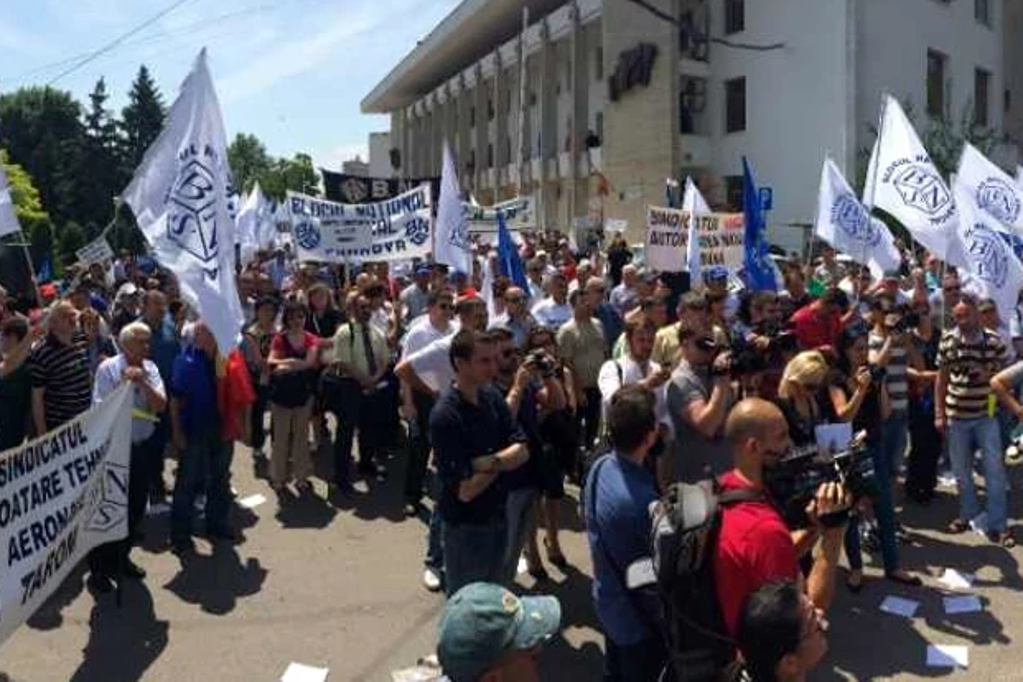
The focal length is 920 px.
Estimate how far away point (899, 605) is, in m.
5.967
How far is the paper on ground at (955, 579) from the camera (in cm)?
641.8
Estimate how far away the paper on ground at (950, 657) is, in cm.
529.5
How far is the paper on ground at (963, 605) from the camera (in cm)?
598.4
